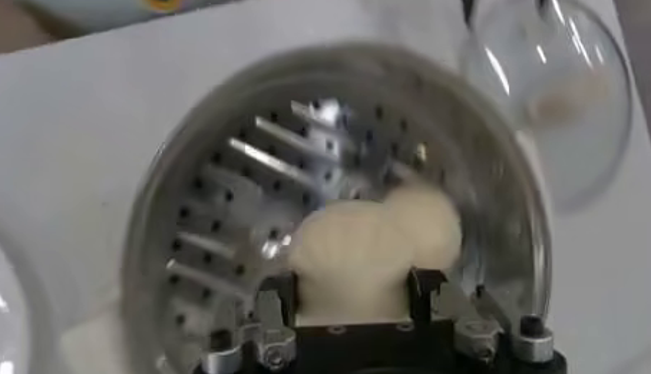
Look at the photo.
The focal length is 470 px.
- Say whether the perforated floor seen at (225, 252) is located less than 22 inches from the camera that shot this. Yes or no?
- Yes
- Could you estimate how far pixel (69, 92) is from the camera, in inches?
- 17.7 inches
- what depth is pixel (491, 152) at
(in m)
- 0.373 metres
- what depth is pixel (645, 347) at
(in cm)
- 67.8 centimetres
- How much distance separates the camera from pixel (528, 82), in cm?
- 60.8 centimetres
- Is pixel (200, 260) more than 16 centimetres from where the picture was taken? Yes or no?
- Yes
